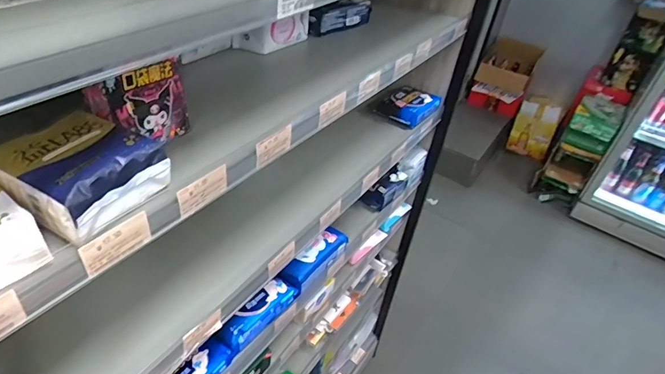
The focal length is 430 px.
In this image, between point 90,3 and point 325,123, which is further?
point 325,123

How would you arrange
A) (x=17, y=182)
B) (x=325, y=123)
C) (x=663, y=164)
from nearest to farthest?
1. (x=17, y=182)
2. (x=325, y=123)
3. (x=663, y=164)

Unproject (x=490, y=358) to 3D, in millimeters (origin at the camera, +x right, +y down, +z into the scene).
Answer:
(836, 913, 2331)

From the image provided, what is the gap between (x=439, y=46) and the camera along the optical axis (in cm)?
83.8

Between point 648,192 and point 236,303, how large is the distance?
2.38 metres

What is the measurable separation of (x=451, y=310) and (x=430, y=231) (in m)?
0.45

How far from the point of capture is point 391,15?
80.0 cm

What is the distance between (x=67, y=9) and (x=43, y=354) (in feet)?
1.24

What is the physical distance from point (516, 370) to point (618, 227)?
89.2 centimetres

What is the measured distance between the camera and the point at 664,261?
2121 mm

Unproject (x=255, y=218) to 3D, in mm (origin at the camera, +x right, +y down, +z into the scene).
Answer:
(-181, 74, 1007)

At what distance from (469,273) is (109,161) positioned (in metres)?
2.26

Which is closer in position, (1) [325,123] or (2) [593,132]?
(1) [325,123]

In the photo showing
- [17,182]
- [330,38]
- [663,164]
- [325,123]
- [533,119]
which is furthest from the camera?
[533,119]

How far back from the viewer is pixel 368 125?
2.959 ft

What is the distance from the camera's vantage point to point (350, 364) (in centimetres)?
134.6

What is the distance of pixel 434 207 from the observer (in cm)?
227.4

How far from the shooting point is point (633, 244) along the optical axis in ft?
7.12

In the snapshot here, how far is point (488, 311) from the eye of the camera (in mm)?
2334

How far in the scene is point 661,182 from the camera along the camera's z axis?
7.174 feet

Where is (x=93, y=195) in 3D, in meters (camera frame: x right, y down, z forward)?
(-0.171, 0.006, 0.302)

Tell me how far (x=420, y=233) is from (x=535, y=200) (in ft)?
2.20
